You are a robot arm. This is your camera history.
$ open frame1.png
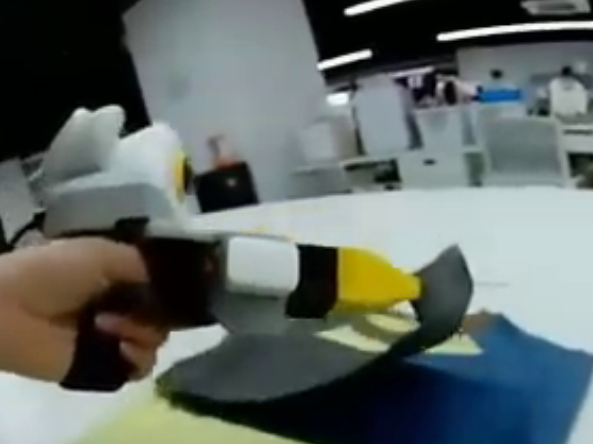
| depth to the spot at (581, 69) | 5.4 meters |
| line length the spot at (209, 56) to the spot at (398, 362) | 3.1 meters |
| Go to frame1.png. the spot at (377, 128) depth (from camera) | 2.6 meters |
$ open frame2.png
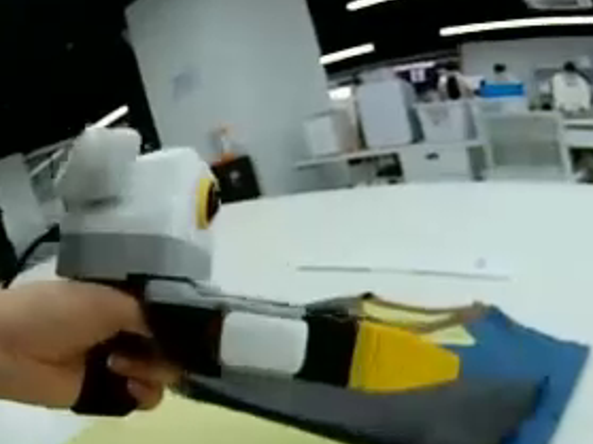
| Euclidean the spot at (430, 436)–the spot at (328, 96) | 3.7 meters |
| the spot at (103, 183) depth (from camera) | 0.2 meters |
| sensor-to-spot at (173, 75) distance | 3.3 meters |
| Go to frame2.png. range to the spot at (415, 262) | 0.6 meters |
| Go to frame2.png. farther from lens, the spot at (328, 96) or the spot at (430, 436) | the spot at (328, 96) |
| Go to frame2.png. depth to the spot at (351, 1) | 5.1 meters |
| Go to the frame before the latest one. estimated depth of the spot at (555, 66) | 5.7 meters |
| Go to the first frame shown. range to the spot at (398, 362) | 0.3 meters |
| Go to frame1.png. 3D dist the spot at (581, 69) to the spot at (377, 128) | 4.9 meters |
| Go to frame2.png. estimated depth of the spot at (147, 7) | 3.3 meters |
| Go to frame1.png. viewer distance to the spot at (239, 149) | 3.1 meters |
